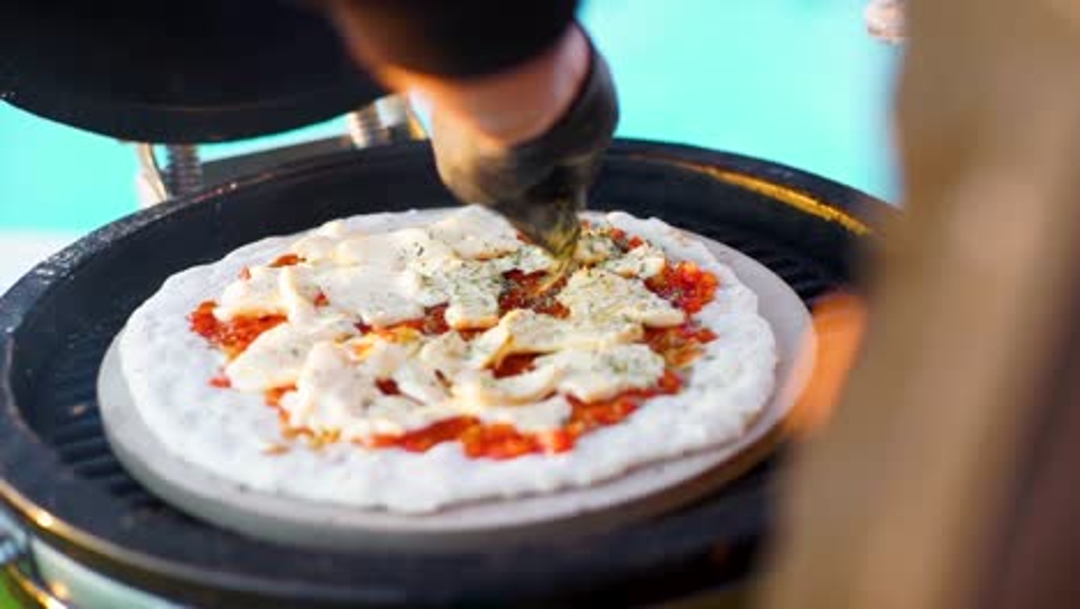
Where along the depth axis is the pizza crust, counting from the camera (cm)? Reply in plain English.
Answer: Along the camera's viewing axis, the pizza crust is 88.5 centimetres out.
Along whichever side is longest, how long is the pizza crust (cm)? Reply in plain English.
Answer: Physically, the pizza crust is about 31.3 centimetres in length.
how long is the pizza
[cm] Reply in plain English.
Answer: The object referred to as the pizza is roughly 32.5 centimetres long.
